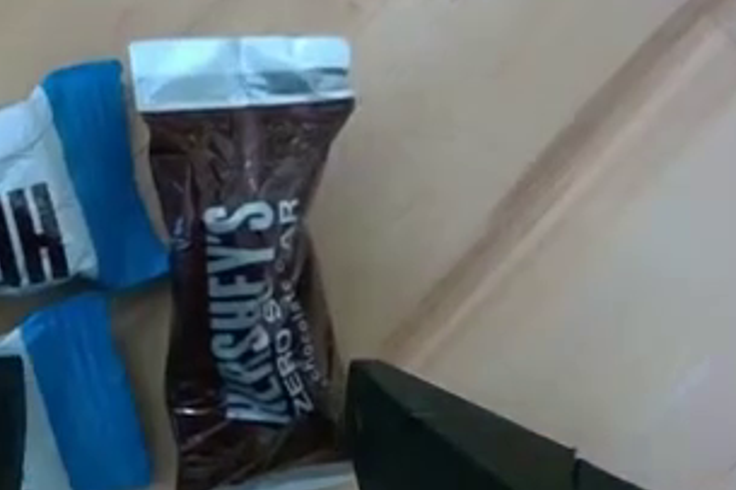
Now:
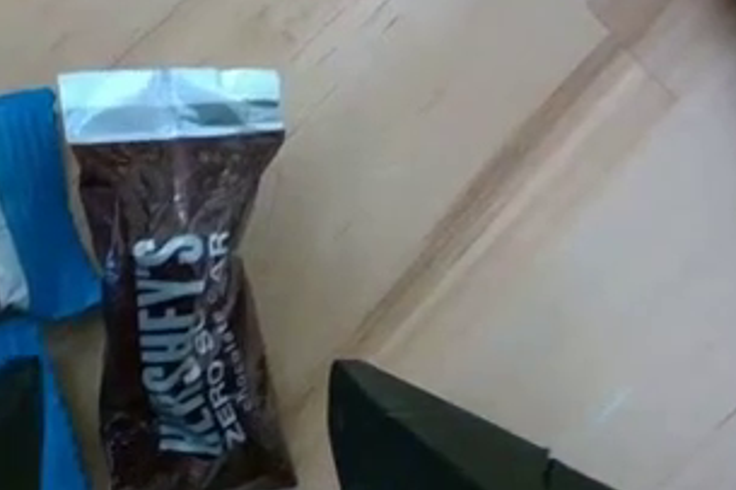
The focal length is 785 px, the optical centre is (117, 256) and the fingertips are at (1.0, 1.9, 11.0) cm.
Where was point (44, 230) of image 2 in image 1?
[111, 200]
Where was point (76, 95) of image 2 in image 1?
[146, 63]
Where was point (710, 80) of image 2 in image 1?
out of view
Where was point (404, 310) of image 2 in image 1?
[470, 284]
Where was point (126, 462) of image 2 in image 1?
[193, 430]
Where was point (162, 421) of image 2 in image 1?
[230, 389]
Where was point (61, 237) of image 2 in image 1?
[127, 207]
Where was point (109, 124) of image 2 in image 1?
[180, 92]
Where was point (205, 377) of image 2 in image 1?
[273, 346]
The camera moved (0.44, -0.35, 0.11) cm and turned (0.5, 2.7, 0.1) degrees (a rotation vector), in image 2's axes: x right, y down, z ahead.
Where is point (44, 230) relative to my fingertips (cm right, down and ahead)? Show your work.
Same point in image 1: (111, 200)
Lens distortion: small
Corrected for the turn = (111, 200) rotated by (-0.5, -2.7, -0.1) degrees = (74, 207)
Parallax in x = 74 − 44 = 30 px
Pixels from centre = 74 − 117 = -43 px
Depth = (focal length × move right − pixels from centre × move ahead) / parallax = (785 × 0.44 − (-43) × 0.11) / 30 = (345.4 − (-4.73)) / 30 = 350.13 / 30 = 11.7 cm
Right of the camera = (x − centre x) × depth / focal length = (44 − 117) × 11.7 / 785 = -1.1 cm
Down from the camera = (y − centre y) × depth / focal length = (230 − 256) × 11.7 / 785 = -0.4 cm
From the fingertips = (right, down, depth) − fingertips = (-1.1, -0.4, 11.7) − (1.0, 1.9, 11.0) = (-2.1, -2.3, 0.7) cm
Is that point where the fingertips would close? no
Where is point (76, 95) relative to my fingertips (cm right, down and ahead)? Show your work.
Same point in image 1: (146, 63)
Lens distortion: small
Corrected for the turn = (146, 63) rotated by (-0.5, -2.7, -0.1) degrees = (109, 70)
Parallax in x = 109 − 76 = 33 px
Pixels from centre = 109 − 117 = -8 px
Depth = (focal length × move right − pixels from centre × move ahead) / parallax = (785 × 0.44 − (-8) × 0.11) / 33 = (345.4 − (-0.88)) / 33 = 346.28 / 33 = 10.5 cm
Right of the camera = (x − centre x) × depth / focal length = (76 − 117) × 10.5 / 785 = -0.5 cm
Down from the camera = (y − centre y) × depth / focal length = (95 − 256) × 10.5 / 785 = -2.2 cm
From the fingertips = (right, down, depth) − fingertips = (-0.5, -2.2, 10.5) − (1.0, 1.9, 11.0) = (-1.5, -4.1, -0.5) cm
Is that point where the fingertips would close? no
